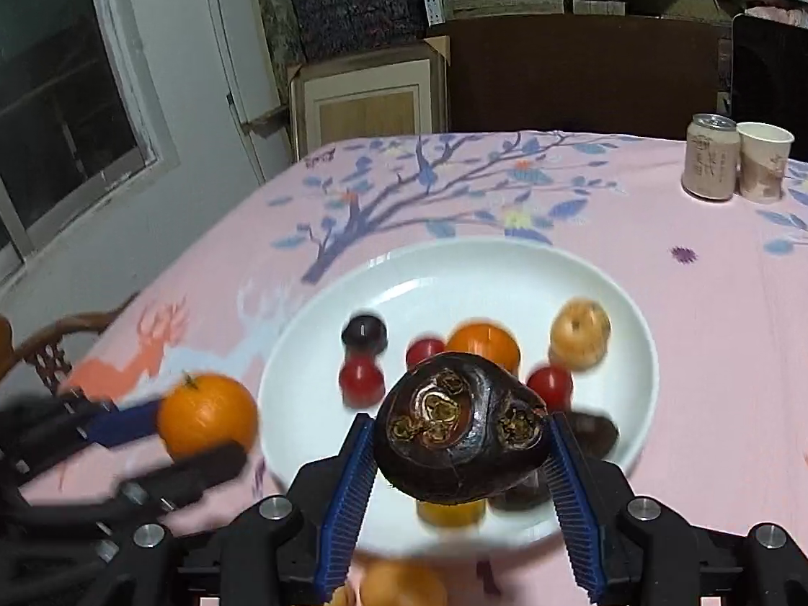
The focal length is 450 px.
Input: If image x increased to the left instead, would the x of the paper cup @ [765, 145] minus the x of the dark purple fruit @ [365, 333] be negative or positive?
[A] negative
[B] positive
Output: [A] negative
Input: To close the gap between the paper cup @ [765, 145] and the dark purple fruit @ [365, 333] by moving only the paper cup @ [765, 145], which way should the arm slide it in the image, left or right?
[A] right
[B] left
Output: [B] left
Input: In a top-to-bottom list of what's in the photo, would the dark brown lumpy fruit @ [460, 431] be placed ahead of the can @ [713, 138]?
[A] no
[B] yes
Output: [A] no
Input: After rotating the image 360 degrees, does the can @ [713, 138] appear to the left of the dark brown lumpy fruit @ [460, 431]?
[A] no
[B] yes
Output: [A] no
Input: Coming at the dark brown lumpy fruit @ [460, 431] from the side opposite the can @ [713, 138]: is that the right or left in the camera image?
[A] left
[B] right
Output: [A] left
